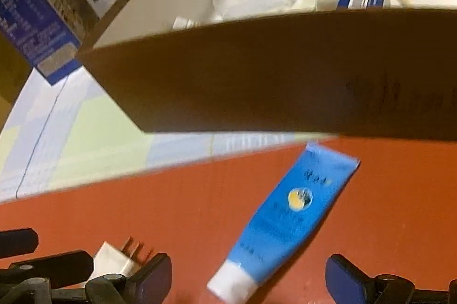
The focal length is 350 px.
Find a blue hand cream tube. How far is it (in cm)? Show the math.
Location: (300, 201)
Endpoints: (259, 207), (304, 241)
Size in pixels = sqrt((304 - 259)**2 + (241 - 207)**2) = 56 px
True size ~ 4.0 cm
Distance from the camera = focal length * true size / size in pixels = 350 * 4.0 / 56 = 25.0 cm
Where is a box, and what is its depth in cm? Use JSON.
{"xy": [421, 73], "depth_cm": 18.7}
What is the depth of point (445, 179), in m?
0.222
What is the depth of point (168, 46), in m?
0.226
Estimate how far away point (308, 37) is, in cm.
19.0
